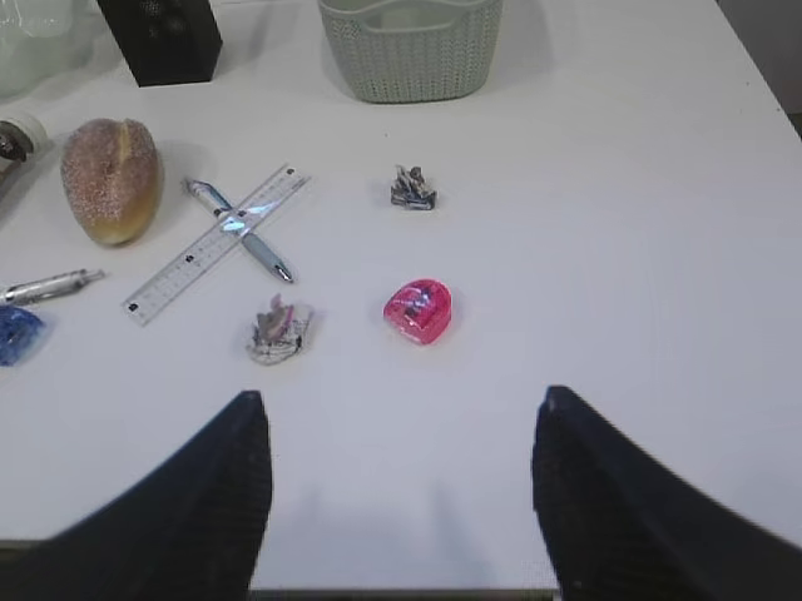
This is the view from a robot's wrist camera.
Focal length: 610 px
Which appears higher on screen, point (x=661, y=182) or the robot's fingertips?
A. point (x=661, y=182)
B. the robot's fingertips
A. point (x=661, y=182)
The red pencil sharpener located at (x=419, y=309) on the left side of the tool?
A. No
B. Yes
A. No
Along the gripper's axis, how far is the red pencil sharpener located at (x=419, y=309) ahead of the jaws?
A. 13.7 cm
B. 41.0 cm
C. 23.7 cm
C. 23.7 cm
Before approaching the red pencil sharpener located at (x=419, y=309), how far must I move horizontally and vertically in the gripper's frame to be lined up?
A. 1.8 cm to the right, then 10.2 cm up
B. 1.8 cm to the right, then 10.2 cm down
B. 1.8 cm to the right, then 10.2 cm down
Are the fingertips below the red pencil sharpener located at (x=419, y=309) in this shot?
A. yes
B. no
A. yes
